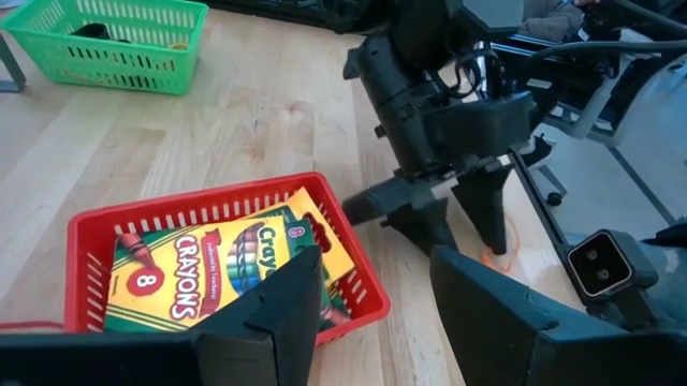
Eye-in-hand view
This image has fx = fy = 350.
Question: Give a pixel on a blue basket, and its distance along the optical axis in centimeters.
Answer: I can't find the blue basket in this picture.

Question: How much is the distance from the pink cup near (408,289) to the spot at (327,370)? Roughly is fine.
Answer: I can't tell, because I don't see any pink cup.

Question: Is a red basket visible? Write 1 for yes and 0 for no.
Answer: 1

